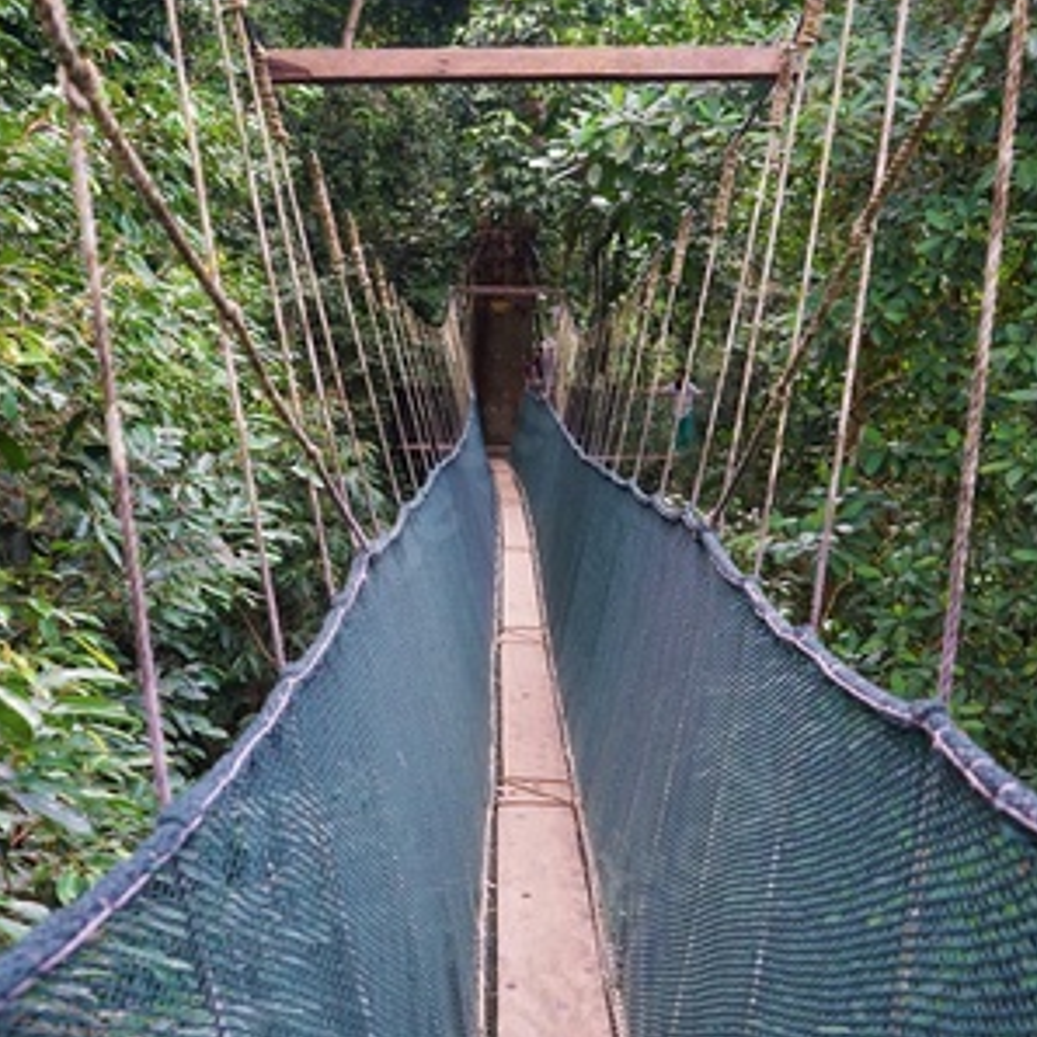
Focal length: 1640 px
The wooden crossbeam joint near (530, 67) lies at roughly 196.7 in from the camera.
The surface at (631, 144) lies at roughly 213.2 in from the camera.
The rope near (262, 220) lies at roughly 164.5 in from the camera.
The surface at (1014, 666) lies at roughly 157.6 in from the camera.
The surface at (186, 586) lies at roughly 159.9 in from the camera.
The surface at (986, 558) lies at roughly 163.6 in from the camera.
